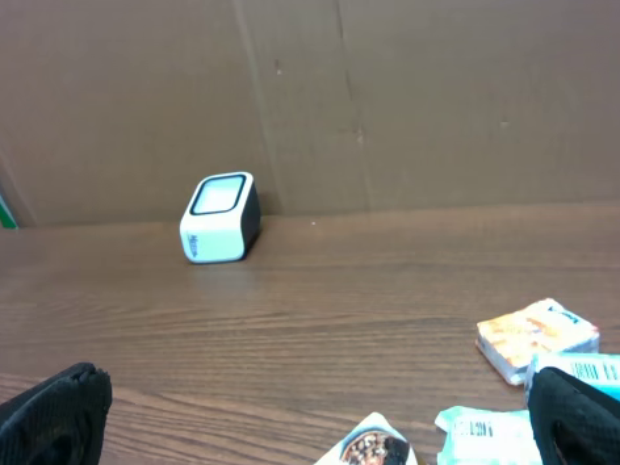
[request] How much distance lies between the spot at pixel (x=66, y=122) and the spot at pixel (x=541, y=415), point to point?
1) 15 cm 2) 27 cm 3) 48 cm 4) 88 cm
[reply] 4
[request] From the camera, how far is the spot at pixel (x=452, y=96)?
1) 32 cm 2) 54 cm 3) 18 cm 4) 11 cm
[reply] 2
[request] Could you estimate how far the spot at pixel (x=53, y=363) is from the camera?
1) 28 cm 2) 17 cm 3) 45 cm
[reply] 3
